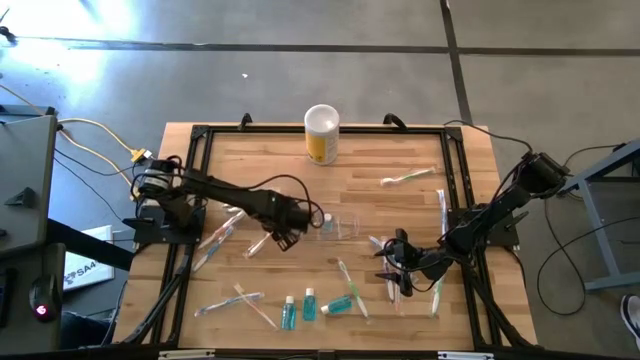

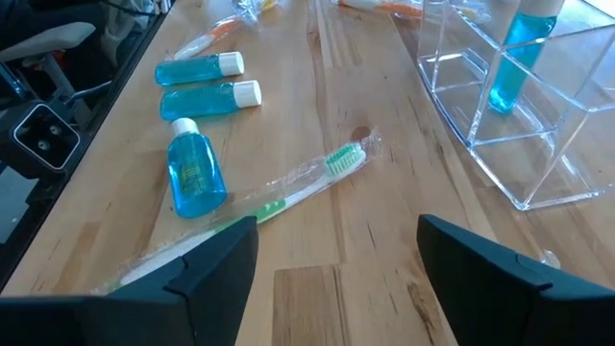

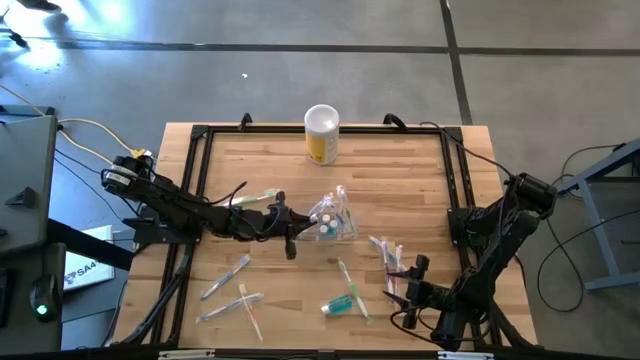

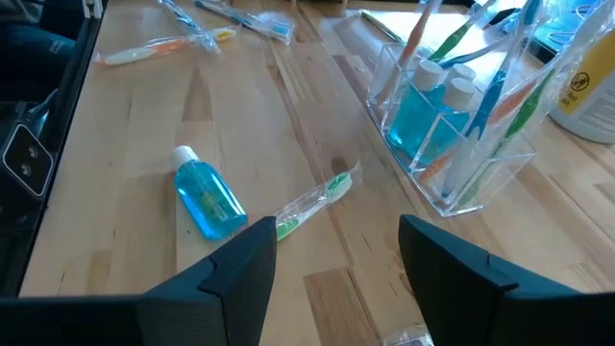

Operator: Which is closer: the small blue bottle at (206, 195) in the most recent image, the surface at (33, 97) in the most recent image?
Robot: Of the small blue bottle at (206, 195) in the most recent image and the surface at (33, 97) in the most recent image, the one in front from the camera's view is the small blue bottle at (206, 195) in the most recent image.
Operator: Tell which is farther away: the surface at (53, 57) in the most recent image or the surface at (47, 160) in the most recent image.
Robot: Of the surface at (53, 57) in the most recent image and the surface at (47, 160) in the most recent image, the one sitting further away is the surface at (53, 57) in the most recent image.
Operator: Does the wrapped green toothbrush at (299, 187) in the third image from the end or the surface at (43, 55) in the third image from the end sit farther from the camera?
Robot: Of the wrapped green toothbrush at (299, 187) in the third image from the end and the surface at (43, 55) in the third image from the end, the one sitting further away is the surface at (43, 55) in the third image from the end.
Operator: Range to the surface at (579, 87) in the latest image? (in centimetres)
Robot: The surface at (579, 87) in the latest image sits 39.6cm from the camera.
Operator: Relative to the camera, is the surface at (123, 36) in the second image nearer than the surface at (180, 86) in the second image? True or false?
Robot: false
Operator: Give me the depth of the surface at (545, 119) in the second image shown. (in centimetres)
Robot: The image puts the surface at (545, 119) in the second image shown at a depth of 23.3cm.
